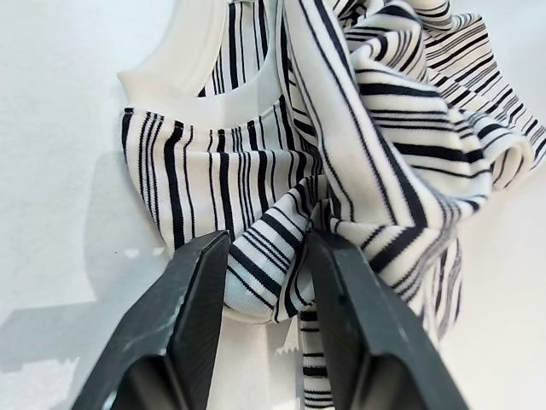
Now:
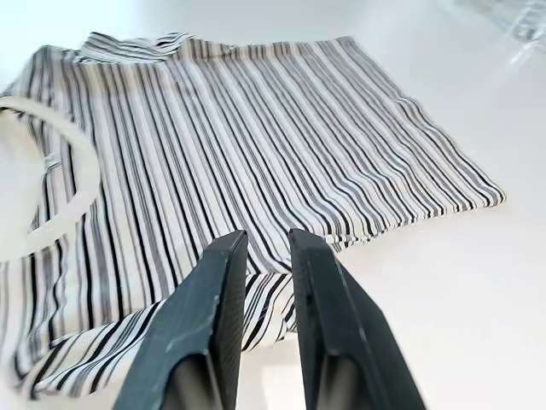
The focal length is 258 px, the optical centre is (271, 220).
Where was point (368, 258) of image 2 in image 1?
[497, 323]
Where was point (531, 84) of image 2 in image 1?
out of view
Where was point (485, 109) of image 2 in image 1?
out of view
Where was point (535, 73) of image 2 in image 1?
out of view
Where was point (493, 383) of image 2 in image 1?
out of view
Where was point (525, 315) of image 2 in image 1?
out of view
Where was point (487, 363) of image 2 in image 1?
out of view
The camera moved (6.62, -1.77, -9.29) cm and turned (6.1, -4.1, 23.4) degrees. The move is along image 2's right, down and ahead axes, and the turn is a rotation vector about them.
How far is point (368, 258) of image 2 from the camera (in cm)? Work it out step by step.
In image 1: (497, 323)
Lens distortion: small
Without the rotation = (497, 323) rotated by (-6.1, 4.1, -23.4) degrees = (571, 249)
Disparity in x = 571 − 368 = 203 px
Pixels from centre = 571 − 271 = 300 px
Depth = (focal length × move right − pixels from centre × move ahead) / disparity = (258 × 6.62 − 300 × (-9.29)) / 203 = (1707.96 − (-2787)) / 203 = 4494.96 / 203 = 22.1 cm
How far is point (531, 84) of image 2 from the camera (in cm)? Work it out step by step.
In image 1: out of view, so can't triangulate
Depth ≈ 40.3 cm
